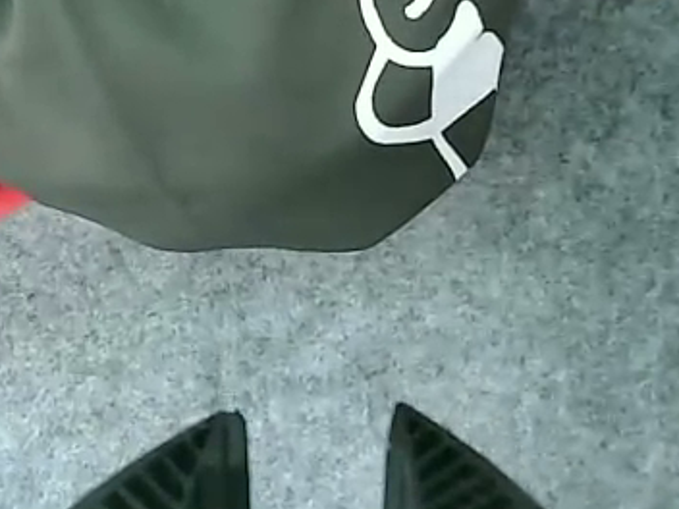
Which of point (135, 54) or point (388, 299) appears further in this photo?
point (388, 299)

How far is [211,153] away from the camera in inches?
7.04

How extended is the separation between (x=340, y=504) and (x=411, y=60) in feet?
0.394

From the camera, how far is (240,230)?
0.197 m

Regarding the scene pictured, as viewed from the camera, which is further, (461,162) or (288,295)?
(288,295)

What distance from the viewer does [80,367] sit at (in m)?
0.235

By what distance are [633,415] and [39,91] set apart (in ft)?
0.540

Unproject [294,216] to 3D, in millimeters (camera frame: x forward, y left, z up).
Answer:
(198, 10, 9)

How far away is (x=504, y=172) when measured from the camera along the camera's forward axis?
0.227 metres

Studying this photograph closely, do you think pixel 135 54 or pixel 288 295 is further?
pixel 288 295

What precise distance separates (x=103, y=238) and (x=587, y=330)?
13.0cm

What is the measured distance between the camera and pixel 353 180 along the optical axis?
0.192 metres

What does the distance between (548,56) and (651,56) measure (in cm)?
2.5

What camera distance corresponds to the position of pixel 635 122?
22.5 centimetres

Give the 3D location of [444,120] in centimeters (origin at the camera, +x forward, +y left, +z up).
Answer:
(19.4, -2.3, 2.9)

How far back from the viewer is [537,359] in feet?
0.751

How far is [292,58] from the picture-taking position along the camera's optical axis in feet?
0.575

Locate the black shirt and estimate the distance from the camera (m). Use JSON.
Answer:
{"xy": [201, 39], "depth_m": 0.170}
